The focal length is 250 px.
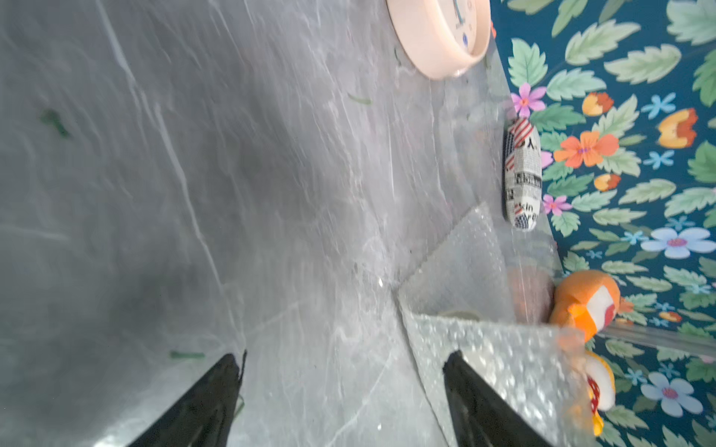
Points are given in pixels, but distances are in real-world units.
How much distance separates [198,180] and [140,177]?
22 mm

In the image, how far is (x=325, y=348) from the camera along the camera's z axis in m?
0.164

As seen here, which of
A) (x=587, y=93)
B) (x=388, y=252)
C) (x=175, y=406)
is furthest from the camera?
(x=587, y=93)

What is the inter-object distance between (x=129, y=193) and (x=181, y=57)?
65mm

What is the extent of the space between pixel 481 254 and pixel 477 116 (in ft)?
0.556

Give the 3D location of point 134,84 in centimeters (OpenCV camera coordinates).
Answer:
(-9.1, -5.6, 10.7)

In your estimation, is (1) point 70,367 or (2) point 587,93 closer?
(1) point 70,367

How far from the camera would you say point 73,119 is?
9.5 cm

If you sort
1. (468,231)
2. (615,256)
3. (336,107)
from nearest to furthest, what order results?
(336,107) < (468,231) < (615,256)

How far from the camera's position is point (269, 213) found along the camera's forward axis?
0.143m

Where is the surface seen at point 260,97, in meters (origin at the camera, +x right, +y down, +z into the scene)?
(-0.049, -0.068, 0.142)

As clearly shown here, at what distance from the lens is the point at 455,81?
0.292m

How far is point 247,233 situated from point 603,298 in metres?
0.673

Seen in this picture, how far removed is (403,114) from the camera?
0.739 feet

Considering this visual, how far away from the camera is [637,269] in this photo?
57.3 cm

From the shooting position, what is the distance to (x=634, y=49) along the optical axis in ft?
1.114

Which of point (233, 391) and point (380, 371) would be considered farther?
point (380, 371)

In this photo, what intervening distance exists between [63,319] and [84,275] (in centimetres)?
1.5

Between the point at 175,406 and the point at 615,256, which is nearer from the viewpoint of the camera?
the point at 175,406

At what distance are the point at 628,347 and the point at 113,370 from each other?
1085 millimetres

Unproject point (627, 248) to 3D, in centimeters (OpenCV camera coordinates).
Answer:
(61.6, 4.8, 54.9)

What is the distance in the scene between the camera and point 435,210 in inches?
9.96

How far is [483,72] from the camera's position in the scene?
1.133 feet
